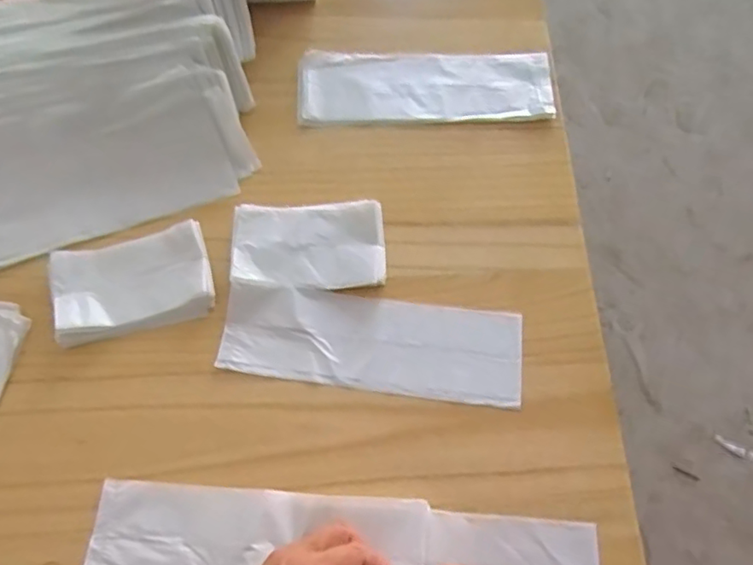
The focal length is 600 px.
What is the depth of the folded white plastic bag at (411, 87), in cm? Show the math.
Edges: (297, 87), (553, 87)
Actual size ≈ 26.0 cm
Size in pixels = 553 - 297 = 256 px
Depth = focal length · actual size / size in pixels = 600 · 26.0 / 256 = 60.9 cm
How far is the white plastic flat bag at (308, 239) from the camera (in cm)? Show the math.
Edges: (231, 249), (385, 244)
Actual size ≈ 13.7 cm
Size in pixels = √((385 - 231)² + (249 - 244)²) = 154 px
Depth = focal length · actual size / size in pixels = 600 · 13.7 / 154 = 53.4 cm
